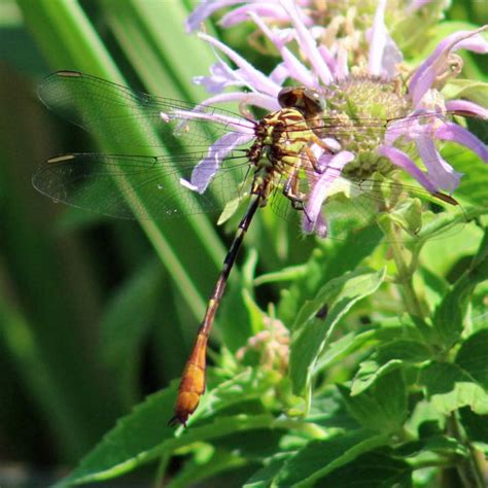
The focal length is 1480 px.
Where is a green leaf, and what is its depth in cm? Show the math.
Position in the image: (322, 325)
Endpoints: (289, 376), (359, 272)
Size in the image = sqrt((359 - 289)**2 + (376 - 272)**2) = 125 px
Real size ~ 1.9 cm
Depth = focal length * real size / size in the image = 1480 * 1.9 / 125 = 22.5 cm
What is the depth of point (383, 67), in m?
0.25
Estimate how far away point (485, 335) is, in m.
0.23
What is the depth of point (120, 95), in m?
0.27
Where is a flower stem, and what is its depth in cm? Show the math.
Position in the image: (404, 271)
Endpoints: (388, 221), (419, 317)
Size in the image = sqrt((419 - 388)**2 + (317 - 221)**2) = 101 px
Real size ~ 1.6 cm
Depth = focal length * real size / size in the image = 1480 * 1.6 / 101 = 23.4 cm
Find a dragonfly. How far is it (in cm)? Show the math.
Position in the image: (187, 147)
Endpoints: (48, 160), (459, 209)
Size in the image = sqrt((459 - 48)**2 + (209 - 160)**2) = 414 px
Real size ~ 7.1 cm
Depth = focal length * real size / size in the image = 1480 * 7.1 / 414 = 25.4 cm
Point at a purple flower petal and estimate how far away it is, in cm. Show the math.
Position in the image: (323, 189)
Endpoints: (303, 230), (344, 150)
Size in the image = sqrt((344 - 303)**2 + (230 - 150)**2) = 90 px
Real size ~ 1.3 cm
Depth = focal length * real size / size in the image = 1480 * 1.3 / 90 = 21.4 cm
